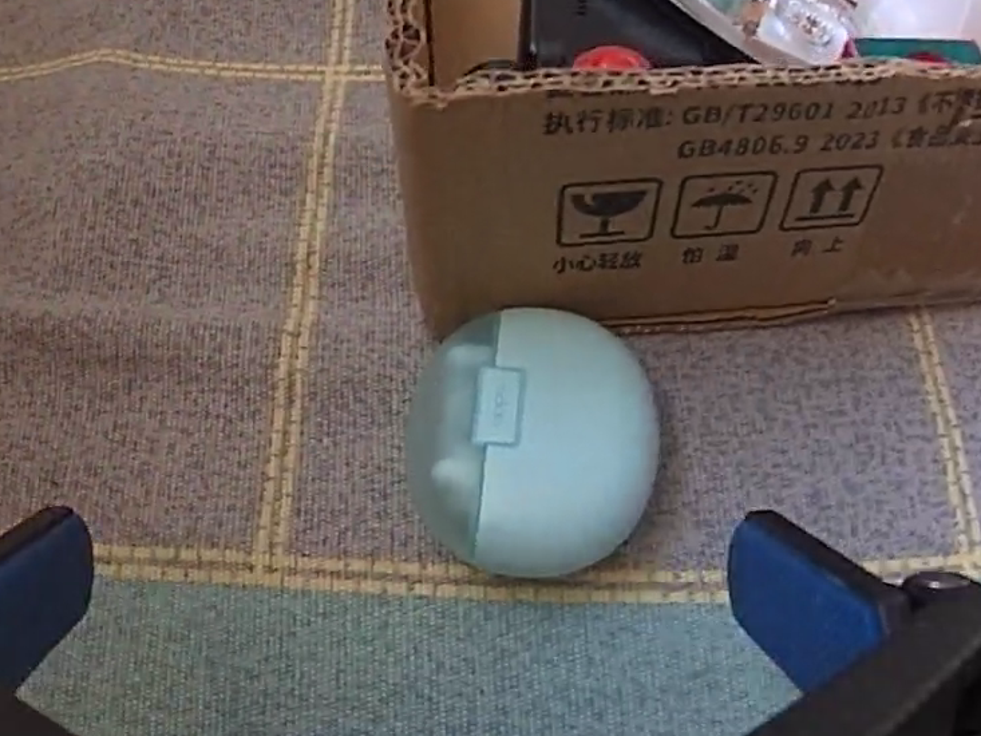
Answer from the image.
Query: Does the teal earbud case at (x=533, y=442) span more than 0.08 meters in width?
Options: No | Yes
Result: No
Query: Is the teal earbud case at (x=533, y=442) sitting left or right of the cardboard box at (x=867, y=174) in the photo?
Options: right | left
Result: left
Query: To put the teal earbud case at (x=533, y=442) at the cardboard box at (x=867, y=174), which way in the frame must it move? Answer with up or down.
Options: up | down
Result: up
